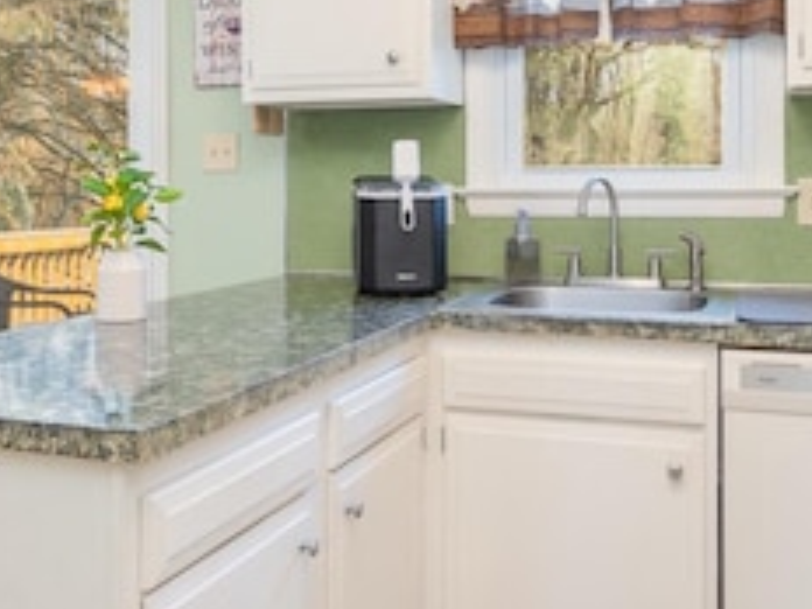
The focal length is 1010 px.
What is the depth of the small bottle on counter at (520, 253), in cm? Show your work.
Endpoints: (522, 209), (522, 286)
Real size ≈ 19.8 cm
Apparent size = 286 − 209 = 77 px
Depth = focal length × real size ÷ apparent size = 1010 × 19.8 ÷ 77 = 259.7 cm
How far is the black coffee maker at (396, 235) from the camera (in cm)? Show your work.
Endpoints: (388, 176), (388, 297)
Real size ≈ 28.7 cm
Apparent size = 297 − 176 = 121 px
Depth = focal length × real size ÷ apparent size = 1010 × 28.7 ÷ 121 = 239.6 cm
